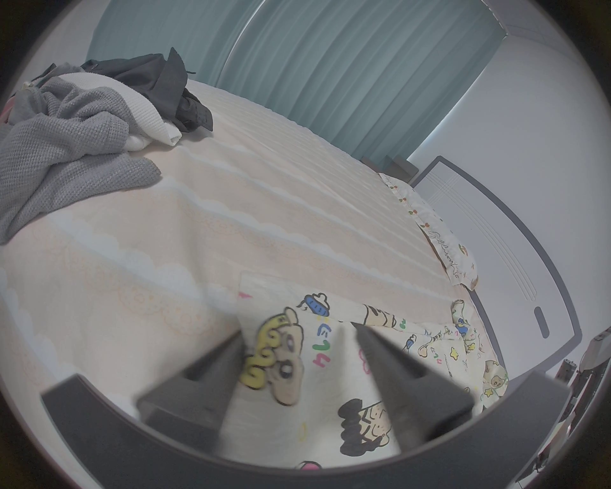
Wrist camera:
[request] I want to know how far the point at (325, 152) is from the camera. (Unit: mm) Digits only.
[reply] 570
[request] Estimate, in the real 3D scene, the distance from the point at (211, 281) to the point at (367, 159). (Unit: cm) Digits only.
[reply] 157.1
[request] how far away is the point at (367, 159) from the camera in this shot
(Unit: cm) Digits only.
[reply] 131.4
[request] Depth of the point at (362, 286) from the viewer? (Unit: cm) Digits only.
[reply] 17.0
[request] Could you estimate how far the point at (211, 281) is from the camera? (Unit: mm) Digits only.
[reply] 93
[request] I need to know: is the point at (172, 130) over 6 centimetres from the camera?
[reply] yes
